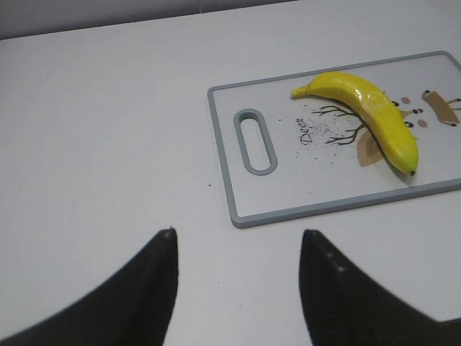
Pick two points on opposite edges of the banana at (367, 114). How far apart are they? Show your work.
Actual span ~ 15.9 cm
Edges: (314, 78), (417, 148)
Apparent span = sqrt((417 - 314)**2 + (148 - 78)**2) = 125 px
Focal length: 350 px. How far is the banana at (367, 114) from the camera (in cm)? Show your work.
Depth = focal length * actual span / apparent span = 350 * 15.9 / 125 = 44.5 cm
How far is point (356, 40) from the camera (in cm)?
56.3
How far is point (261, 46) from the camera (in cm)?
56.9
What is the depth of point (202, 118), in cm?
47.7
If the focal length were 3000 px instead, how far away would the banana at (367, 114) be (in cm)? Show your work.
Depth = focal length * actual span / apparent span = 3000 * 15.9 / 125 = 381.6 cm
